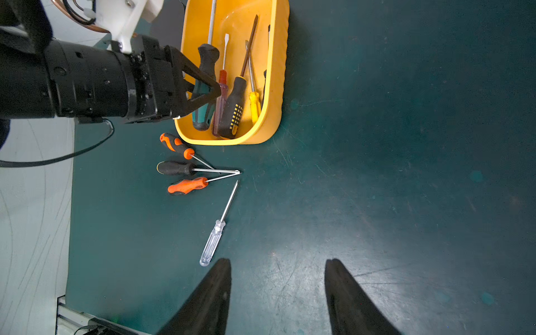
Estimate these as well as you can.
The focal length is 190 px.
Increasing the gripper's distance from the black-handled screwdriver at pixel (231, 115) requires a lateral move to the right.
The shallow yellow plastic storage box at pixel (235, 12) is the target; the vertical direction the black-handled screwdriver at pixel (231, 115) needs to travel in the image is up.
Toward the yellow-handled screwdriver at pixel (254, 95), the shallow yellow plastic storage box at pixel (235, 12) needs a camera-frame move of 38 millimeters right, 160 millimeters down and 53 millimeters back.
